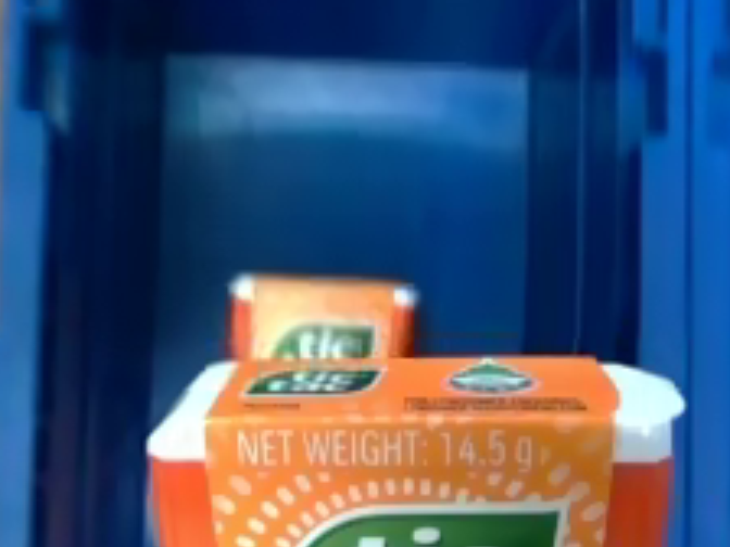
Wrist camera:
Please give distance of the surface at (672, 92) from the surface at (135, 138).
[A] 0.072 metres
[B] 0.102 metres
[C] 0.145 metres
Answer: B
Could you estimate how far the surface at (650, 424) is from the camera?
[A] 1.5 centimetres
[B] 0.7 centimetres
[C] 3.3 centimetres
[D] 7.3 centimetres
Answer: D
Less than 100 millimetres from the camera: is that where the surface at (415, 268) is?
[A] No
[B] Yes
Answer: A
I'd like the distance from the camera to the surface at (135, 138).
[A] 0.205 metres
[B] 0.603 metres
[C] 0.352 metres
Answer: A
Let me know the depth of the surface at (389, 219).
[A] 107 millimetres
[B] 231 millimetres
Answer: B
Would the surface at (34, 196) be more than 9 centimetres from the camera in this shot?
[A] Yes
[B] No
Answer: A
